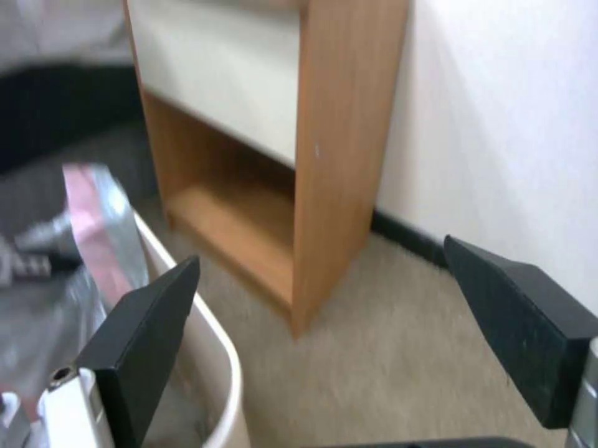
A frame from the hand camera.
Need depth of pixel (x=448, y=52) from the camera.
A) 84.6 cm B) 55.3 cm C) 36.2 cm
B) 55.3 cm
Of the bag at (x=93, y=212) and the table at (x=331, y=155), which has the smaller depth?
A) the bag B) the table
A) the bag
What depth does the camera see pixel (x=573, y=328) at?
A) 29.1 cm B) 14.4 cm C) 7.1 cm D) 3.5 cm
C) 7.1 cm
how far away is pixel (x=124, y=386) from the table at (x=331, y=155)
A) 24.1 cm B) 13.8 cm C) 42.0 cm
C) 42.0 cm
